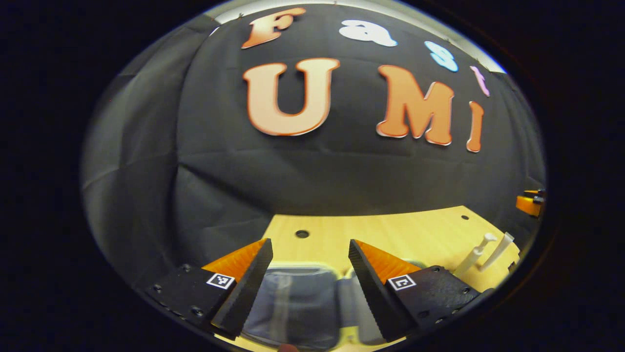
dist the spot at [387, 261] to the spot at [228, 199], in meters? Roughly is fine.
0.63 meters.
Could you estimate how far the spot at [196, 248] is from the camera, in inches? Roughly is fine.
20 inches.
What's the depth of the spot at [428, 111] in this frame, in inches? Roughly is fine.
16 inches.
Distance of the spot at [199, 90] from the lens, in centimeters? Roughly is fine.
37 centimeters.
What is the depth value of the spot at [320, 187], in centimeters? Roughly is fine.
57 centimeters.
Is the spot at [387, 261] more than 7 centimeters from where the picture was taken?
Yes.
